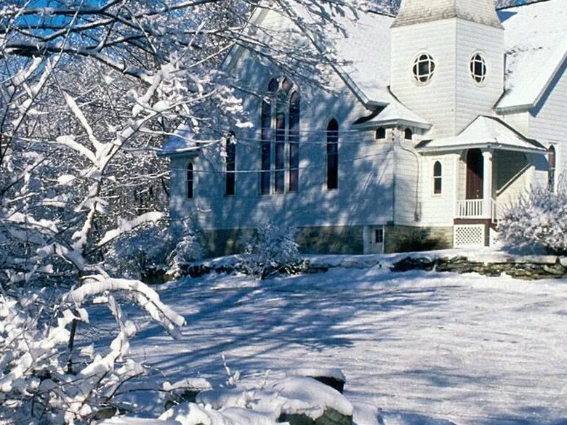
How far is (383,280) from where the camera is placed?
25.3 metres

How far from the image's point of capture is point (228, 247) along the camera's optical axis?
3305 centimetres

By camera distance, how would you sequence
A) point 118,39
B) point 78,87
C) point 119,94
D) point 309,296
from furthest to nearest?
1. point 309,296
2. point 78,87
3. point 119,94
4. point 118,39

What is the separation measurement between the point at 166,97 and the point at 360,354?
877cm

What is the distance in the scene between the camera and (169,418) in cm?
701

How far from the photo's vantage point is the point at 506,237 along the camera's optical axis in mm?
26344

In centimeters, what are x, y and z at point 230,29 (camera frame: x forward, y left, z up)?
(1082, 56, 192)

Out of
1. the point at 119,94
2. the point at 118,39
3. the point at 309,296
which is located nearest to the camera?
the point at 118,39

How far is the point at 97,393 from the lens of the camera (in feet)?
22.0

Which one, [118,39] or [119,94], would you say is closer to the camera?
[118,39]

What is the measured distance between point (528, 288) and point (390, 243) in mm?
6098

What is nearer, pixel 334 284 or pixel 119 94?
pixel 119 94

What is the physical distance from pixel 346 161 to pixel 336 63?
61.1ft

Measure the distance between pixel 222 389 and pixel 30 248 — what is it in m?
2.03

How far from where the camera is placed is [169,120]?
9.17 meters

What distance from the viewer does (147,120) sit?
23.3 feet

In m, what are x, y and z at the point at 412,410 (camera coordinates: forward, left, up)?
(10.88, -1.32, -2.07)

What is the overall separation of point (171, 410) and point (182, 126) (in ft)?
9.24

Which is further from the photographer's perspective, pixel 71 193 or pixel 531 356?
pixel 531 356

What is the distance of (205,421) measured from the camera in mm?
7008

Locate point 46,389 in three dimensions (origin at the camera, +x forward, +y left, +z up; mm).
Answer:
(6578, 1550, -1168)

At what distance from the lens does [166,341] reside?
1678cm

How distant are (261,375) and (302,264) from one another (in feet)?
58.3
